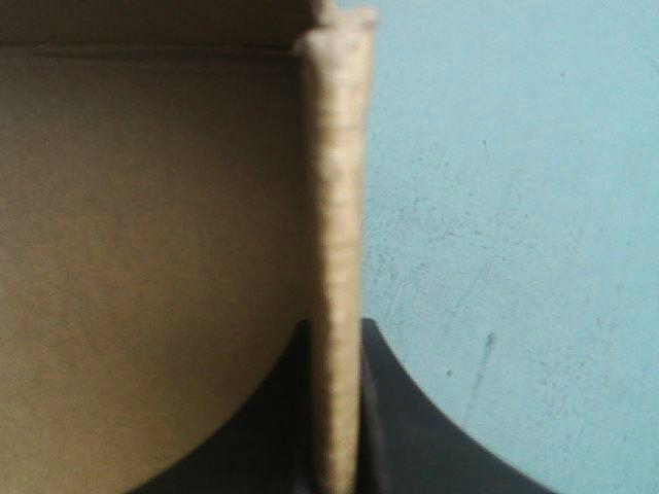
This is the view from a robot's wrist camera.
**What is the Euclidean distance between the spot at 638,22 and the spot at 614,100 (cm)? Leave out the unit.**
7.6

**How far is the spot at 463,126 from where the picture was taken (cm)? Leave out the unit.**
38.8

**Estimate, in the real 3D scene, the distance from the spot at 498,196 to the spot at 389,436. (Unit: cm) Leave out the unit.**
33.3

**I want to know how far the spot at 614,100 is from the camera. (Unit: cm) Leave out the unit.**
40.4

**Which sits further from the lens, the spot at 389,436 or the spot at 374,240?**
spot at 374,240

